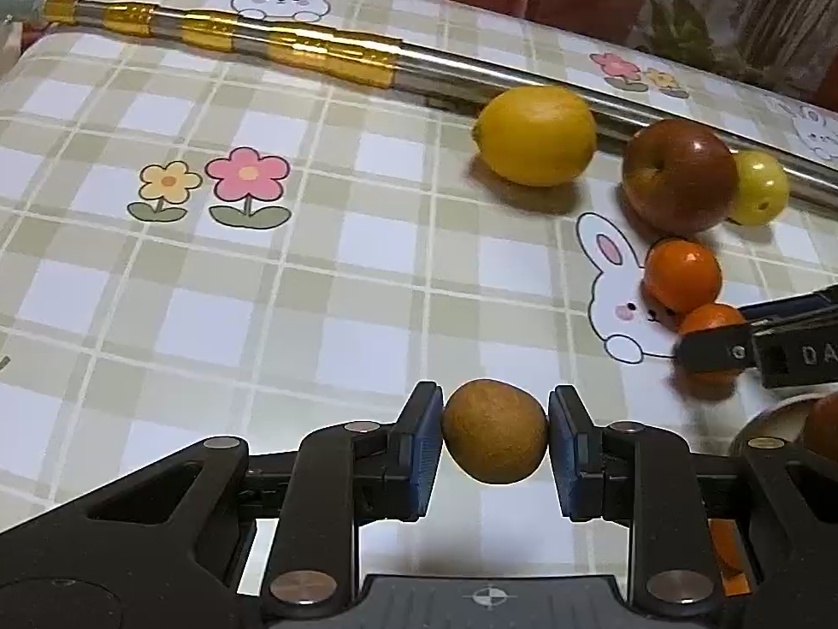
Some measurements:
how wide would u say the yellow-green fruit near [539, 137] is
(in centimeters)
about 6.3 centimeters

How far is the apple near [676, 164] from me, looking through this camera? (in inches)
about 12.6 inches

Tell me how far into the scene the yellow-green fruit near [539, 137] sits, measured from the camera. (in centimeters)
about 31.2 centimeters

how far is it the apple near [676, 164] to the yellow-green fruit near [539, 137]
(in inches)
about 2.9 inches

